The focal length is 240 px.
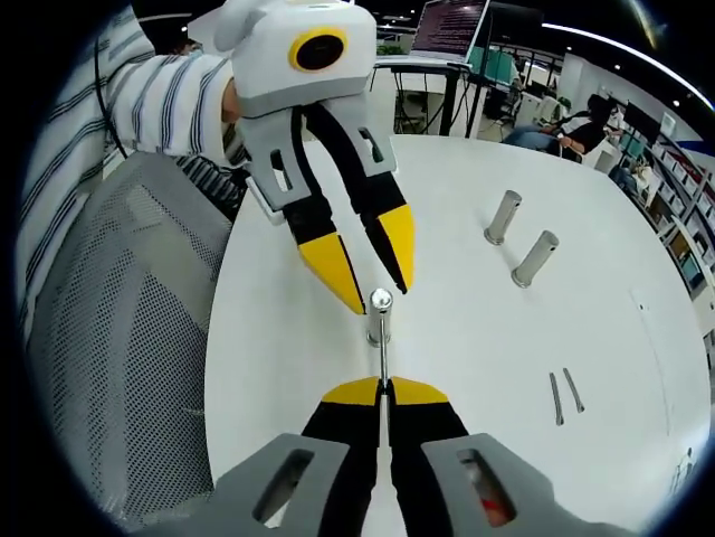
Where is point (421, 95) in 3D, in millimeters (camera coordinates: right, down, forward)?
(493, -1781, 1840)

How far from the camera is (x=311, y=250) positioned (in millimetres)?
114

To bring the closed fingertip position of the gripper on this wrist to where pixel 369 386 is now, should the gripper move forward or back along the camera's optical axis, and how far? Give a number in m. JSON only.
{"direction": "back", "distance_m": 0.025}

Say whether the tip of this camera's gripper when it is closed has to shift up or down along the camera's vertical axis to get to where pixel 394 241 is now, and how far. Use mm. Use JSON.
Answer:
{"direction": "up", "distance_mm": 80}

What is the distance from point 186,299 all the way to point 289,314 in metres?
0.12

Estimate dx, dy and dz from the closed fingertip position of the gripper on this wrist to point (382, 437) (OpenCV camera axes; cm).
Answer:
(0.3, 5.1, 1.0)

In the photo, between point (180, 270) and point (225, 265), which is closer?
point (180, 270)

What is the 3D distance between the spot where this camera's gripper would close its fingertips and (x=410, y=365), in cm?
5.2

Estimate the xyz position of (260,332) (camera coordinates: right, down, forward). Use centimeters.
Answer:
(-9.5, 5.0, 18.2)

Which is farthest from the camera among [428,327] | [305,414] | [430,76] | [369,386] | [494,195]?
[430,76]

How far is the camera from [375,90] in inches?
55.10

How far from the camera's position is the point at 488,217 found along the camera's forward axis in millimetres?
276

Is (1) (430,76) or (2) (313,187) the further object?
(1) (430,76)

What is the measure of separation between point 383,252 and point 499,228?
0.568 feet

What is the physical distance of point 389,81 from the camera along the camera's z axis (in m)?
1.32

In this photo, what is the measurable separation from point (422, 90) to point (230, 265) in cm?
186.3

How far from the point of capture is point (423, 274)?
22.1cm

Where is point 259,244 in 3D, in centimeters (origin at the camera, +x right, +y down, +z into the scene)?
(-12.6, -3.3, 24.3)

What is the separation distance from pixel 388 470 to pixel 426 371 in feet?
0.27

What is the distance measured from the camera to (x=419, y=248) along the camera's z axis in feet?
0.79

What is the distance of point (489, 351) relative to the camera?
6.88 inches

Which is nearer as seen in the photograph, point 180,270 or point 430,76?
point 180,270

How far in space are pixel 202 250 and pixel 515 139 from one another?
218.9cm

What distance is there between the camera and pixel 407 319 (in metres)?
0.19

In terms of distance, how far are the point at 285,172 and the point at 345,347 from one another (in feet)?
0.43

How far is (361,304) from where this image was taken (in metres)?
0.13

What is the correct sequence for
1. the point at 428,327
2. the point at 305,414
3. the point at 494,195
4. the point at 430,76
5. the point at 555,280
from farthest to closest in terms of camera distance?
the point at 430,76 > the point at 494,195 > the point at 555,280 > the point at 428,327 > the point at 305,414
